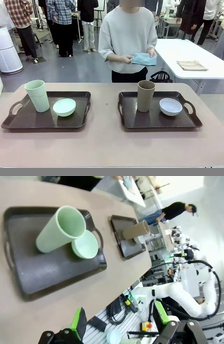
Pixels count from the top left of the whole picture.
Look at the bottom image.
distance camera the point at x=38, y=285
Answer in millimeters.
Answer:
The distance from the camera to the point at x=38, y=285 is 332 mm.
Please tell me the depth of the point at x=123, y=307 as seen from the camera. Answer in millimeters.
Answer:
Looking through the camera, the point at x=123, y=307 is about 890 mm away.
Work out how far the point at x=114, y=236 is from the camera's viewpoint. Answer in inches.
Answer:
The distance from the camera to the point at x=114, y=236 is 28.9 in.
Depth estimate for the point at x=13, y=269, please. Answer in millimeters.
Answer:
Measured from the camera, the point at x=13, y=269 is 268 mm away.
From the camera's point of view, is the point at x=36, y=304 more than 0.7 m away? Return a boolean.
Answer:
False
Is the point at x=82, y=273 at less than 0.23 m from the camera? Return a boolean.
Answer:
False
